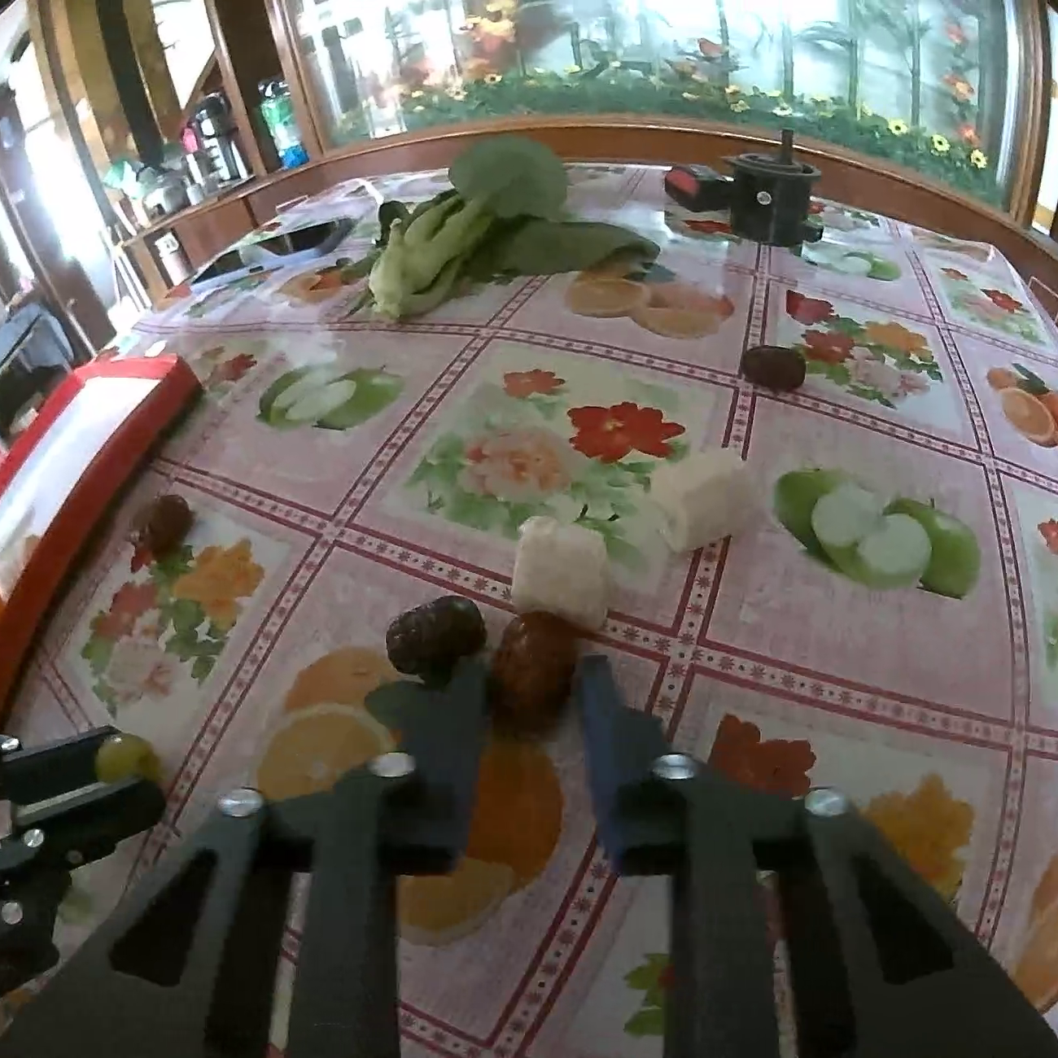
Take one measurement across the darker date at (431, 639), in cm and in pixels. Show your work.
True size ≈ 2.8 cm
Opposite edges: (398, 671), (472, 601)
Size in pixels = √((472 - 398)² + (671 - 601)²) = 102 px
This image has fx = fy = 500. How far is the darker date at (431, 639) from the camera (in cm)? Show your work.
Depth = focal length · true size / size in pixels = 500 · 2.8 / 102 = 13.7 cm
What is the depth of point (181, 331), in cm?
32.2
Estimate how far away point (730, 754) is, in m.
0.11
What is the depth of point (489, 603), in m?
0.14
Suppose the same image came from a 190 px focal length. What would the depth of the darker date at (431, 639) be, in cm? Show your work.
Depth = focal length · true size / size in pixels = 190 · 2.8 / 102 = 5.2 cm
